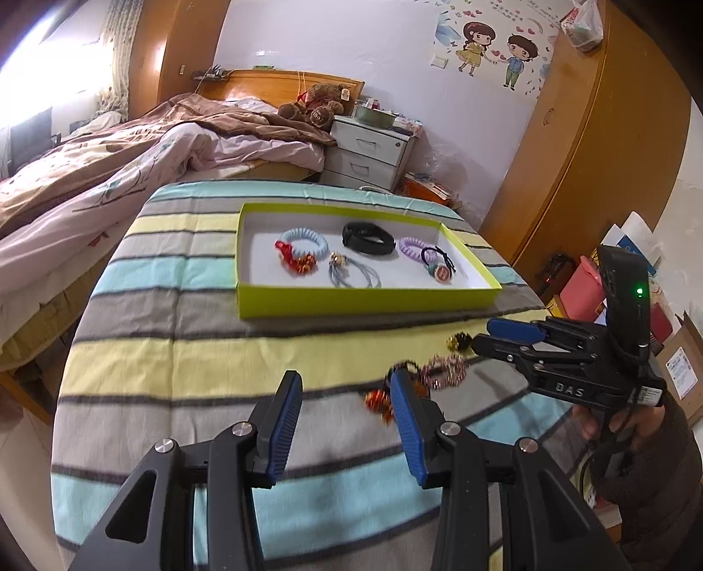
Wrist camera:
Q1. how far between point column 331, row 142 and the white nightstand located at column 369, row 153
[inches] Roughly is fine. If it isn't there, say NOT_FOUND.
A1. 8 inches

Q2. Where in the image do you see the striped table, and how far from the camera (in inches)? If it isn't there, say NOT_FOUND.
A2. column 198, row 365, 6 inches

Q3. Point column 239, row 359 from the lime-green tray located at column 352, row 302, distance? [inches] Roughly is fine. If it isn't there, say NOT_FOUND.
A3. 4 inches

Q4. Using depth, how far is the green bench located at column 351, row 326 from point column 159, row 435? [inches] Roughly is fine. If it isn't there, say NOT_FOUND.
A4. NOT_FOUND

